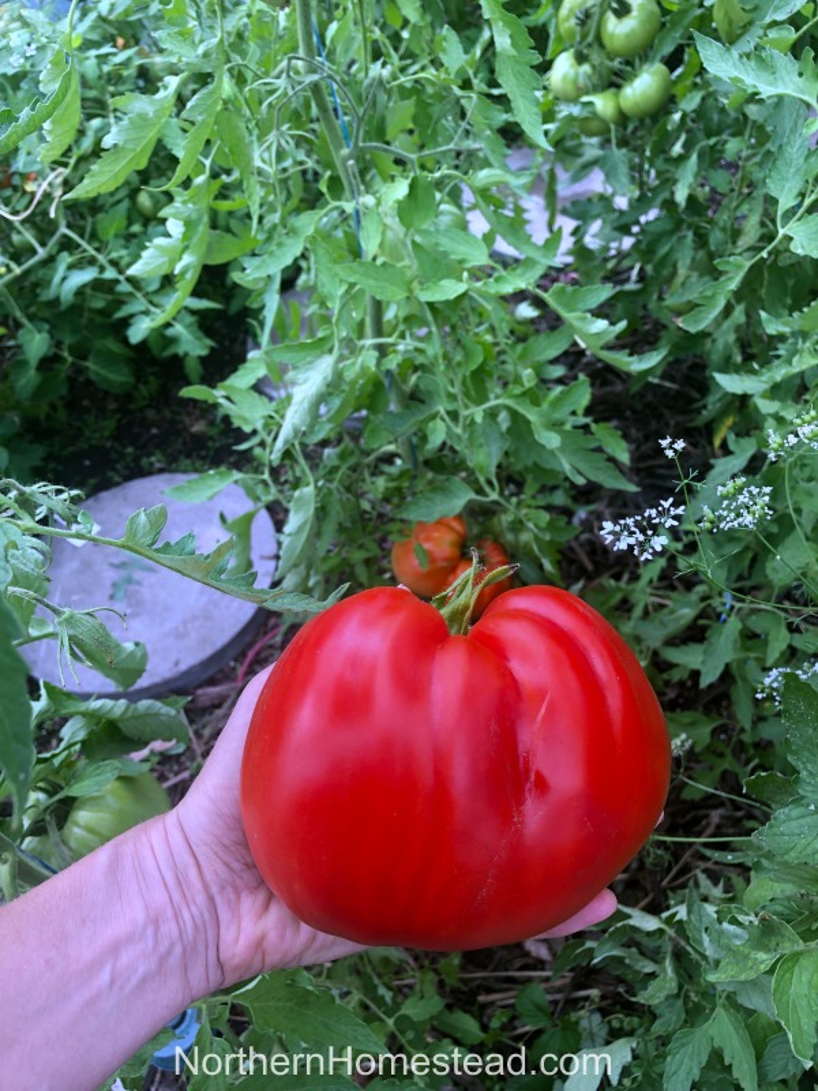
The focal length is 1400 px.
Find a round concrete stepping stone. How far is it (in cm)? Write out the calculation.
Pixel: (156, 591)
Edge pixels: (49, 681), (265, 512)
Span in the image = sqrt((265 - 49)**2 + (681 - 512)**2) = 274 px
Physical span ~ 26.9 cm
Depth = focal length * physical span / span in the image = 1400 * 26.9 / 274 = 137.4 cm
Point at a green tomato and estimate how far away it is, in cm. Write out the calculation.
Pixel: (112, 812)
Edge pixels: (63, 839), (160, 784)
Span in the image = sqrt((160 - 63)**2 + (839 - 784)**2) = 112 px
Physical span ~ 7.4 cm
Depth = focal length * physical span / span in the image = 1400 * 7.4 / 112 = 92.5 cm
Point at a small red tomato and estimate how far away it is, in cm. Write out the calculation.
Pixel: (430, 555)
Edge pixels: (405, 585), (460, 517)
Span in the image = sqrt((460 - 405)**2 + (585 - 517)**2) = 87 px
Physical span ~ 7.1 cm
Depth = focal length * physical span / span in the image = 1400 * 7.1 / 87 = 114.3 cm
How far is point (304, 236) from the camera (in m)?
0.912
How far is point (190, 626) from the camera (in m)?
1.346
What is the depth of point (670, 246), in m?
1.138
